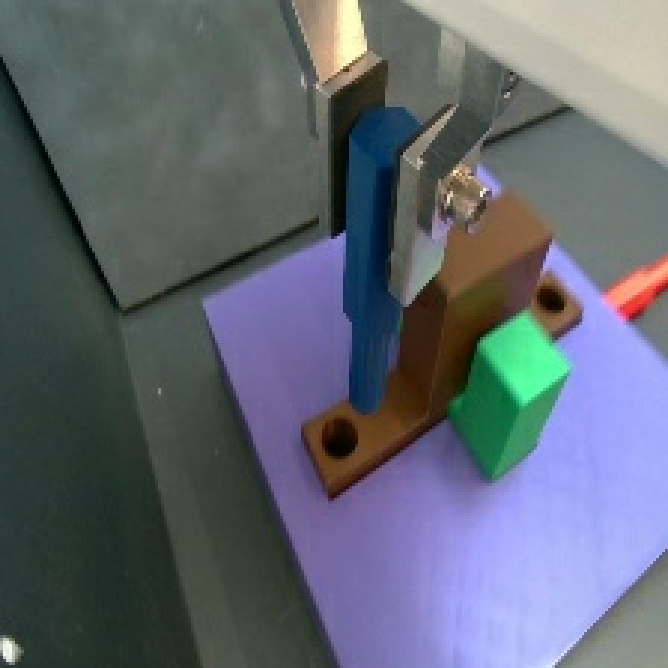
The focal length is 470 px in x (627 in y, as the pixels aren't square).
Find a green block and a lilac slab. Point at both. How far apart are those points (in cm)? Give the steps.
Green block: pixel (517, 374), depth ≈ 20.5 cm
Lilac slab: pixel (436, 585), depth ≈ 21.3 cm
Difference in the image plane ≈ 8.1 cm
Depth difference = 21.3 - 20.5 = 0.8 cm
Distance = sqrt(difference in the image plane^2 + depth difference^2) = sqrt(8.1^2 + 0.8^2) = 8.1 cm
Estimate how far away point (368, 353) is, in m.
0.175
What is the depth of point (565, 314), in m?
0.282
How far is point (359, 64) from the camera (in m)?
0.131
